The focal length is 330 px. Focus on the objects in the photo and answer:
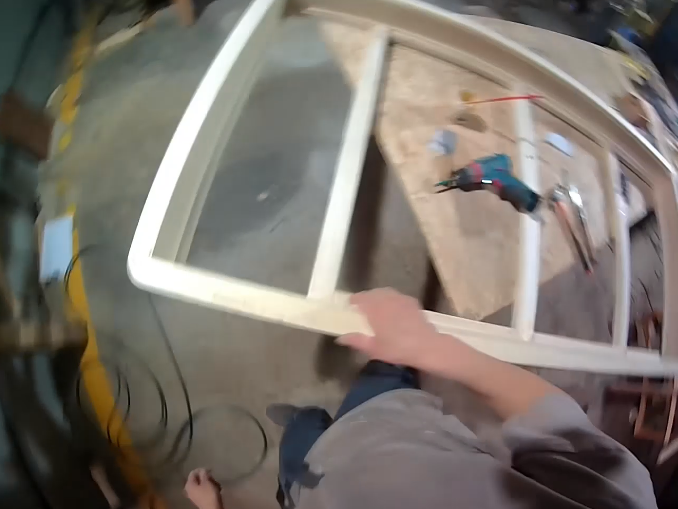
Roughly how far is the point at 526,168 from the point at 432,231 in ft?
1.264

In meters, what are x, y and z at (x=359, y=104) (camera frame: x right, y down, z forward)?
(0.048, -0.340, 0.682)

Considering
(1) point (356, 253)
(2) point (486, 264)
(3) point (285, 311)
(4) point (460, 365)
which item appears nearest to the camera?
(4) point (460, 365)

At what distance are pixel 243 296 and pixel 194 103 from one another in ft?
1.202

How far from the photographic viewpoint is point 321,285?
587 millimetres

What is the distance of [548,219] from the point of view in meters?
0.751

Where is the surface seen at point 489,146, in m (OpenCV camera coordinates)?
(0.407, -0.293, 0.781)

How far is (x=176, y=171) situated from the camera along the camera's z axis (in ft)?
1.590

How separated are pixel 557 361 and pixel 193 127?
0.824 meters

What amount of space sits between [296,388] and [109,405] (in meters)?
0.915

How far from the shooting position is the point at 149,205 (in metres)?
0.468

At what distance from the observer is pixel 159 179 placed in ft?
1.560

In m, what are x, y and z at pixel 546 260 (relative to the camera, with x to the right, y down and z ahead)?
(0.516, 0.012, 0.692)

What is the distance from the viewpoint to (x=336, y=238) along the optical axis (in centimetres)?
60.4

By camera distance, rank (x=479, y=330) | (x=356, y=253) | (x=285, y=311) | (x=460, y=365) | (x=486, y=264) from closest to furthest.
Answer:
(x=460, y=365)
(x=285, y=311)
(x=479, y=330)
(x=486, y=264)
(x=356, y=253)

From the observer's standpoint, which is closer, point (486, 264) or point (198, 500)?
point (198, 500)

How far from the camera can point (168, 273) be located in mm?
446

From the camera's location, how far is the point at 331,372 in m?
1.377

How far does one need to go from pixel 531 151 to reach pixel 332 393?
122.6 centimetres

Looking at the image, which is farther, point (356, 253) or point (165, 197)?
point (356, 253)

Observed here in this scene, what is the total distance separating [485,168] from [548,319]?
144.2cm

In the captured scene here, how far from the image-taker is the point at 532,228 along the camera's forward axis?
68.0 centimetres

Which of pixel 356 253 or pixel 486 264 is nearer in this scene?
pixel 486 264
